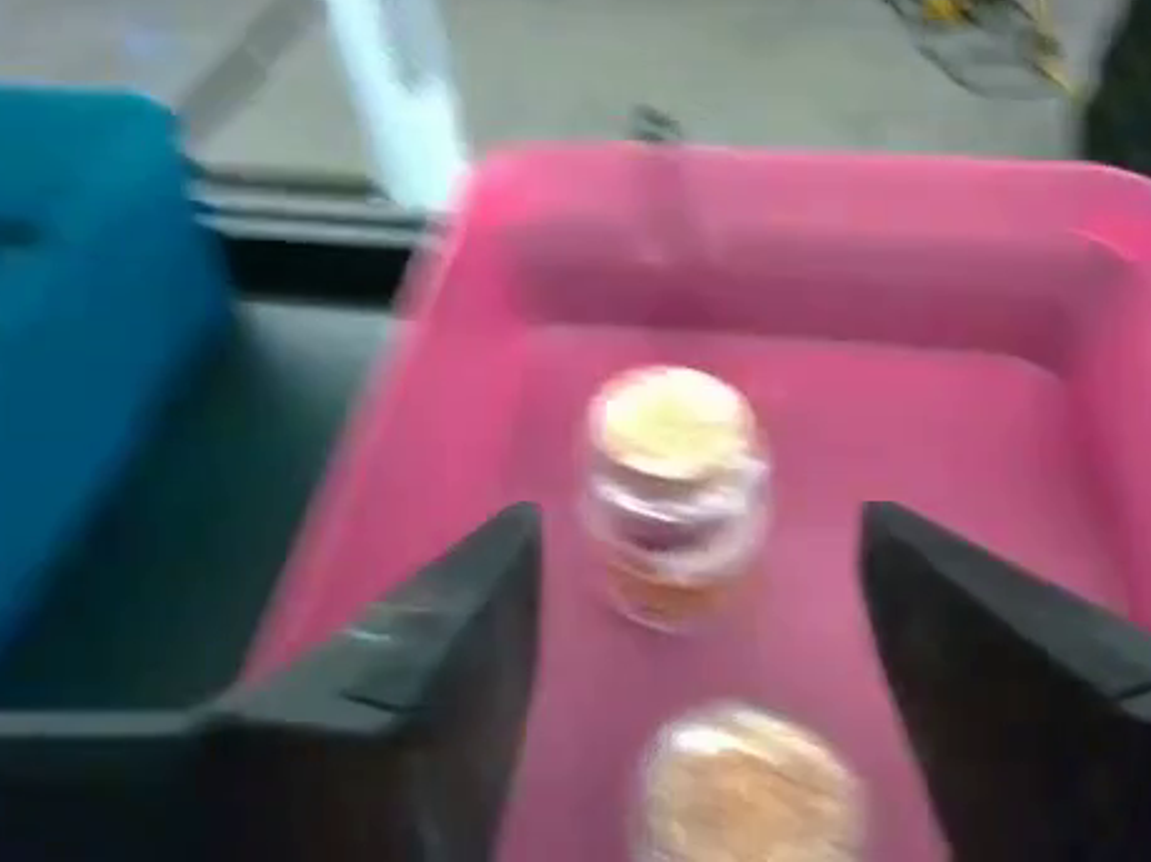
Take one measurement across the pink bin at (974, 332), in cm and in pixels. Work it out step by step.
Real size ≈ 14.7 cm
Edge pixels: (838, 156), (838, 747)
Size in the image = 747 - 156 = 591 px
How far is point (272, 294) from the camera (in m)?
0.296
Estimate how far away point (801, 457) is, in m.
0.239
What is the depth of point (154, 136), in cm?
24.6
